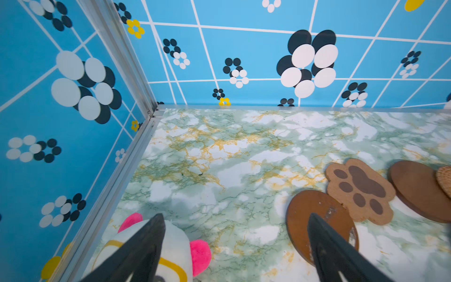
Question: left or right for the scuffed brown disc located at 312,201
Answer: Right

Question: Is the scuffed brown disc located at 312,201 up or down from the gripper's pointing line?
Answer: Down

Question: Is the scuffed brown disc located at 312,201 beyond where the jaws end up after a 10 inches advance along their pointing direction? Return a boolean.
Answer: False

